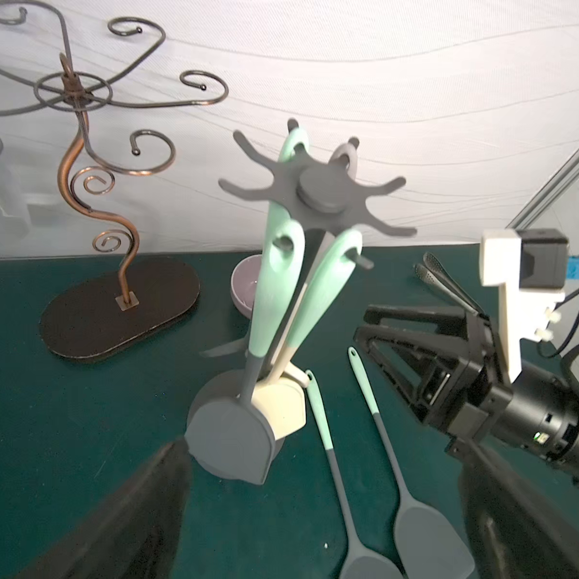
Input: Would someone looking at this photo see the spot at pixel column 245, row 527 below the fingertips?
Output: yes
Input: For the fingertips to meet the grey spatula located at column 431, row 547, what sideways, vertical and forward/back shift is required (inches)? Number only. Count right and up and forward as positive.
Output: 5.5, -15.4, 6.5
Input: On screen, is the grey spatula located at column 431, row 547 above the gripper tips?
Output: no
